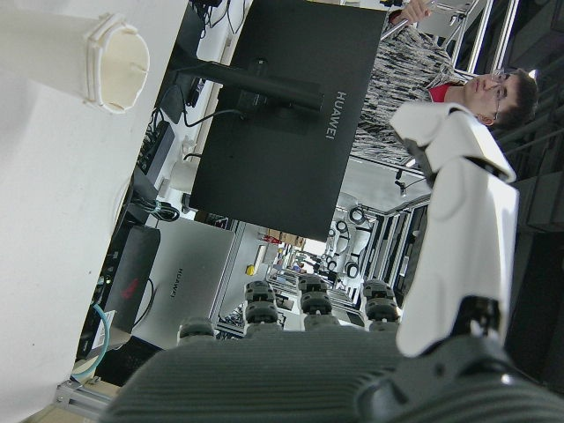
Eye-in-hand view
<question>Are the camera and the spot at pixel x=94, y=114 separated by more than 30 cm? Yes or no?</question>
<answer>yes</answer>
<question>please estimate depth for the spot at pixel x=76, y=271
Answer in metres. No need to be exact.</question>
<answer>It's roughly 0.59 m from the lens.</answer>
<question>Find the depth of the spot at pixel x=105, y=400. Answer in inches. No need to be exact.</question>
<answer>It's 26 in away.</answer>
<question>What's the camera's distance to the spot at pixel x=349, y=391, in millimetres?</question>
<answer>Depth: 98 mm.</answer>
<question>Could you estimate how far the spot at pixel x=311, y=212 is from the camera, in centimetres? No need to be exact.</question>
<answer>85 cm from the camera.</answer>
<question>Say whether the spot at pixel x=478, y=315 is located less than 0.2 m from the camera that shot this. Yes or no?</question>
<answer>yes</answer>
